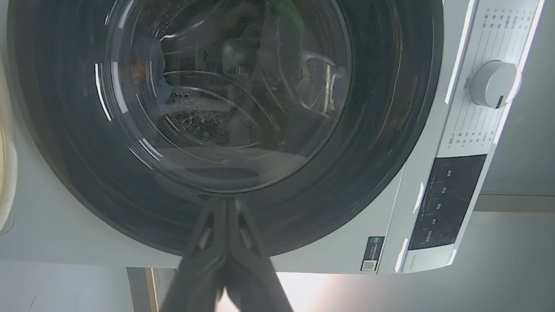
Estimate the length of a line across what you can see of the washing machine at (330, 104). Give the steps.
Physical span ≈ 64.0 cm
Endpoints: (17, 104), (511, 104)
Apparent span = 511 - 17 = 494 px
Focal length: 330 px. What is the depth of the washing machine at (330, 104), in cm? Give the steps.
Distance from the camera = focal length × physical span / apparent span = 330 × 64.0 / 494 = 42.8 cm
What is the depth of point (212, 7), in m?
0.415
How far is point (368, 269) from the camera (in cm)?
52.7
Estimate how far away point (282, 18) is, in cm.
41.0
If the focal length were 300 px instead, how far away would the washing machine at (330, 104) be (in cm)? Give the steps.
Distance from the camera = focal length × physical span / apparent span = 300 × 64.0 / 494 = 38.9 cm
